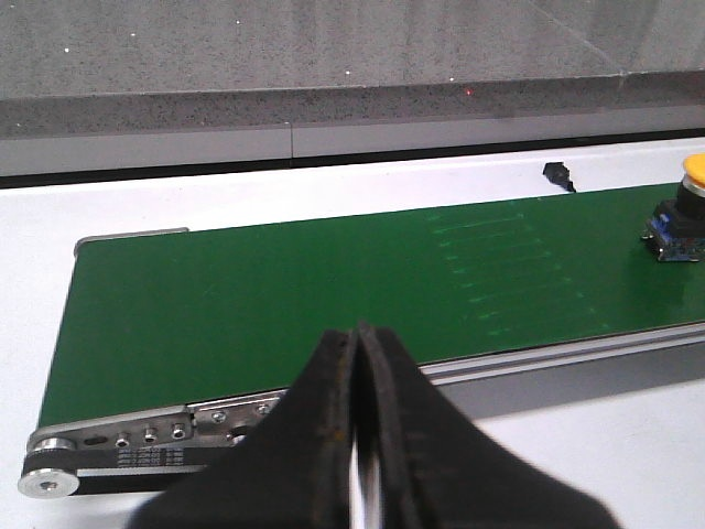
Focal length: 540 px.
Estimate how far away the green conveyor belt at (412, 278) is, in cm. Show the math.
Actual size ≈ 40.8 cm
Endpoints: (60, 335), (640, 242)
Size in the image = √((640 − 60)² + (335 − 242)²) = 587 px
Depth = focal length × actual size / size in the image = 540 × 40.8 / 587 = 37.5 cm
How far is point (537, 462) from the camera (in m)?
0.349
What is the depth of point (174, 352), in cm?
32.2
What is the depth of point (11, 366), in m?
0.387
